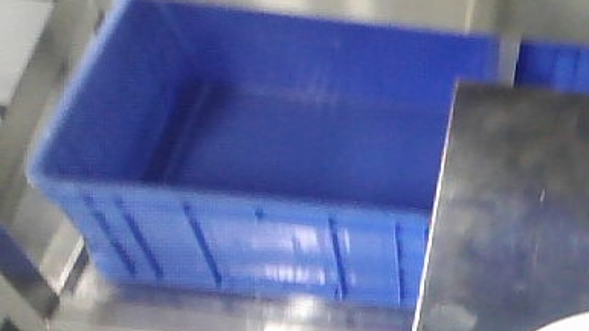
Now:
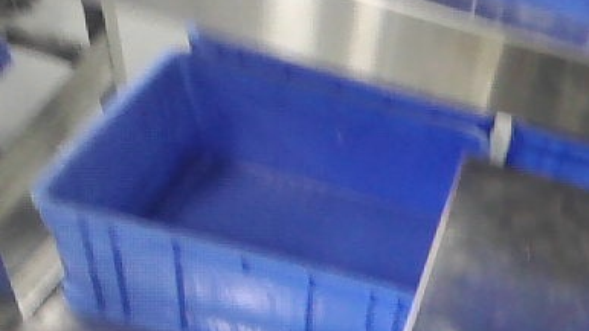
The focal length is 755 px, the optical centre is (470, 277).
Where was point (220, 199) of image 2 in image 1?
[229, 130]
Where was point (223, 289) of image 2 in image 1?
[245, 239]
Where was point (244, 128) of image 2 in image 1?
[238, 49]
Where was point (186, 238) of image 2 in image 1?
[194, 196]
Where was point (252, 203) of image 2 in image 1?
[263, 129]
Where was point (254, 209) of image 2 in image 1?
[266, 136]
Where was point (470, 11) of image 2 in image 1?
out of view
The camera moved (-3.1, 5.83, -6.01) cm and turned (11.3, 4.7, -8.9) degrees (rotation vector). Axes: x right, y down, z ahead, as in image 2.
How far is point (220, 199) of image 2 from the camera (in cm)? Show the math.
Match in image 1: (229, 130)
Lens distortion: small
Corrected for the turn = (229, 130) rotated by (-11.3, -4.7, 8.9) degrees = (180, 238)
Shift in x = 180 − 220 = -40 px
Pixels from centre = 180 − 470 = -290 px
Depth = (focal length × move right − pixels from centre × move ahead) ÷ shift = (755 × (-3.1) − (-290) × (-6.01)) ÷ (-40) = (-2340.5 − 1742.9) ÷ (-40) = -4083.4 ÷ (-40) = 102.1 cm
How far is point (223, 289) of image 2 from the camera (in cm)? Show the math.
Match in image 1: (245, 239)
Lens distortion: small
Corrected for the turn = (245, 239) rotated by (-11.3, -4.7, 8.9) degrees = (172, 349)
Shift in y = 349 − 289 = 60 px
Pixels from centre = 349 − 277 = 72 px
Depth = (focal length × move down − pixels from centre × move ahead) ÷ shift = (755 × 5.83 − 72 × (-6.01)) ÷ 60 = (4401.65 − (-432.72)) ÷ 60 = 4834.37 ÷ 60 = 80.6 cm
